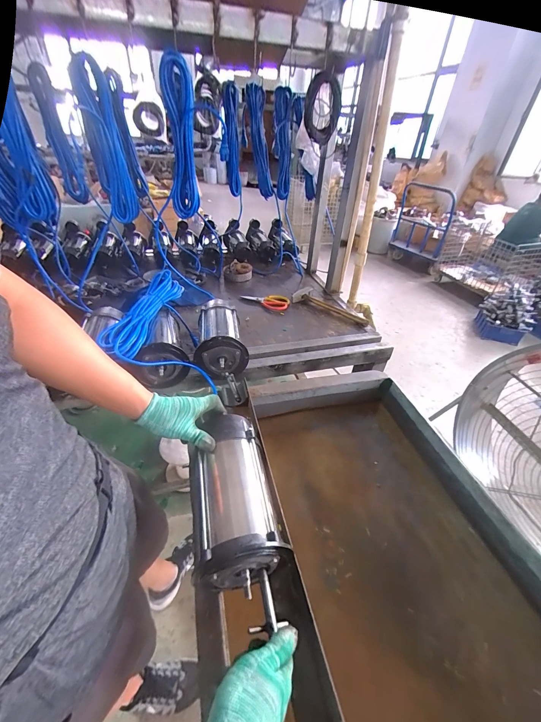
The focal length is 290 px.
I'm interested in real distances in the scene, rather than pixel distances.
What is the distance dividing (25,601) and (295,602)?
35.5 cm

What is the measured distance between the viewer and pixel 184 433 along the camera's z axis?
0.495 m

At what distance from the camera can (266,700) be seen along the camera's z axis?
289 mm

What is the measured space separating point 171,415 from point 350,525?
510mm

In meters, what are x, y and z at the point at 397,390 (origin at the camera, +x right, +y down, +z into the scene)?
(0.363, 0.083, 0.832)

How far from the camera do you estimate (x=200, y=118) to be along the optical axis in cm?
99.9

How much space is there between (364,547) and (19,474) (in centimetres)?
68.6

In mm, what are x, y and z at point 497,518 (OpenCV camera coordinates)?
(445, 309, 571)

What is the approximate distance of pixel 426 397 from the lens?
1.821 meters

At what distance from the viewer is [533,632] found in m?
0.539

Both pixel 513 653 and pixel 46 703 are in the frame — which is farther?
pixel 513 653

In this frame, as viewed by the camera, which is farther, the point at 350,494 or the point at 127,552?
the point at 350,494

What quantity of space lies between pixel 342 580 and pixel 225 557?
0.382 meters

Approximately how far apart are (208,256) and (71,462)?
1369 mm

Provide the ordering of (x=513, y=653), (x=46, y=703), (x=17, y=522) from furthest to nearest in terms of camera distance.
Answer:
(x=513, y=653) > (x=46, y=703) > (x=17, y=522)

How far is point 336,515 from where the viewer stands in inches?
27.84

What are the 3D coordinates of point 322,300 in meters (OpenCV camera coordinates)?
(0.213, -0.249, 1.194)

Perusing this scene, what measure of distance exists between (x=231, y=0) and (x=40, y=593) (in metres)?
1.108

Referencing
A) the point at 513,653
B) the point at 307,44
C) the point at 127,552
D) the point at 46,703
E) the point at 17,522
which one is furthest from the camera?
the point at 307,44

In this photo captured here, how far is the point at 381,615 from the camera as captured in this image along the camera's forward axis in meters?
0.578

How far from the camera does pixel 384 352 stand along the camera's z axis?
0.966 m

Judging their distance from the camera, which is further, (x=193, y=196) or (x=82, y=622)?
(x=193, y=196)

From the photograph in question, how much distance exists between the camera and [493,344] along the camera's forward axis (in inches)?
89.87
